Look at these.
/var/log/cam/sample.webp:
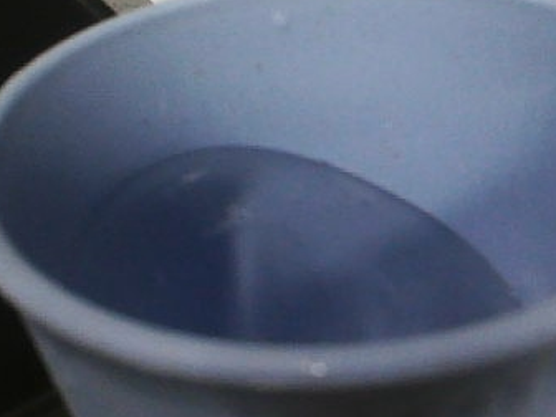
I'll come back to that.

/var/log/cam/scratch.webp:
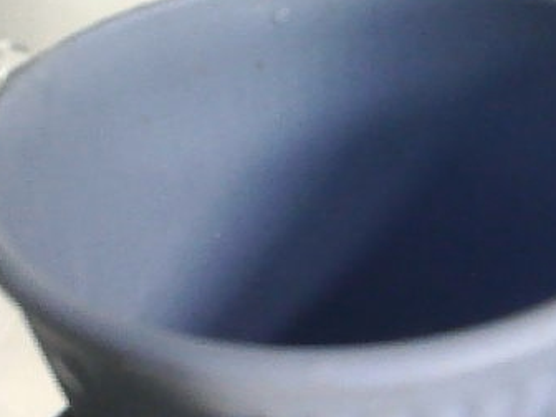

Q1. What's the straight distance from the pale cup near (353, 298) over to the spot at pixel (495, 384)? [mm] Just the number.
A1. 87

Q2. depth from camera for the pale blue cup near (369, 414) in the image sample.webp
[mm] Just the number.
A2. 65

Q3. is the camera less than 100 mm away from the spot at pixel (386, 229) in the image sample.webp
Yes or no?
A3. No

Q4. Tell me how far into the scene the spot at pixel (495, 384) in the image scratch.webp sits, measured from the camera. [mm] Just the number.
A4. 65

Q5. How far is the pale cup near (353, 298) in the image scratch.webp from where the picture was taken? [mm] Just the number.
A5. 151

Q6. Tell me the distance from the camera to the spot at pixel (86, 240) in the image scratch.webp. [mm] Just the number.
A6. 110

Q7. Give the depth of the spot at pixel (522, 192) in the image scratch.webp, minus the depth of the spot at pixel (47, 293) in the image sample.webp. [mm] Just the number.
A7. 47

